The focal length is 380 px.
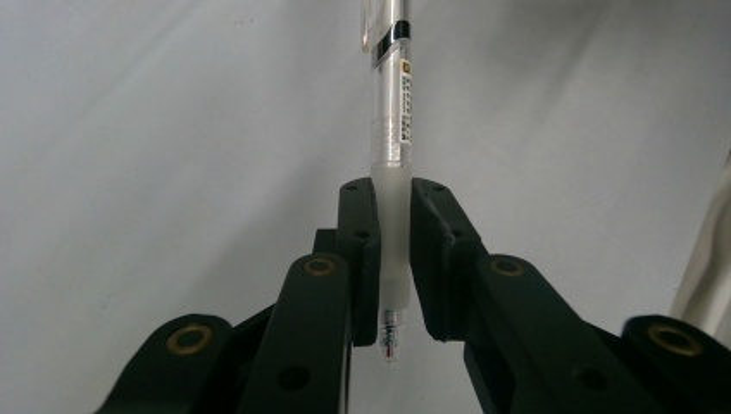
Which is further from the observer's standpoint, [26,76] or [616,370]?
[26,76]

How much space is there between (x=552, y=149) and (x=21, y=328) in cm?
21.0

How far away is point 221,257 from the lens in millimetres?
131

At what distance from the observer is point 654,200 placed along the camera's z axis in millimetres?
181

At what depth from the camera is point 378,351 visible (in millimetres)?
139

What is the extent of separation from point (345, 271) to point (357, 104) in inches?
3.81

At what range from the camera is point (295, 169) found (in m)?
0.14

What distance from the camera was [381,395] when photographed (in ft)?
0.45

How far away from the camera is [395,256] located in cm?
10.0

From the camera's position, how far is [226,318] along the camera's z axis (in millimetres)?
128

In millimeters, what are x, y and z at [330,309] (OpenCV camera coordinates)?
(-6, 17, 63)

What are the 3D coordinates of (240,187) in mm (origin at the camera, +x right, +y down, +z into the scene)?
(-46, -7, 136)

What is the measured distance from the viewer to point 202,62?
14.0 centimetres

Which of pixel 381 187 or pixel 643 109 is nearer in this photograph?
pixel 381 187

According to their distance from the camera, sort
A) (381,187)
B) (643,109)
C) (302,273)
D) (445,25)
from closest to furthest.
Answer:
(302,273) < (381,187) < (445,25) < (643,109)

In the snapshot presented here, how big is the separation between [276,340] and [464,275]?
42mm

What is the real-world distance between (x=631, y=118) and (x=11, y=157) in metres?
0.26

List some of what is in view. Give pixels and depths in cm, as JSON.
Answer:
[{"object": "pen", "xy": [392, 173], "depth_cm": 9.8}]
